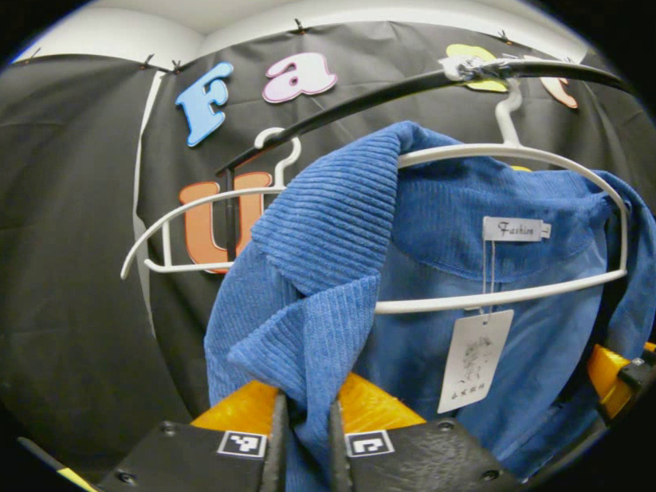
Q: Locate a dark rail with one point.
A: (358,104)
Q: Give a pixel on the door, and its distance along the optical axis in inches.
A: Not visible
Q: Is there a blue corduroy jacket in this image?
A: Yes
Q: Is pixel (300,182) less than 3 inches away from where the picture was taken?
A: No
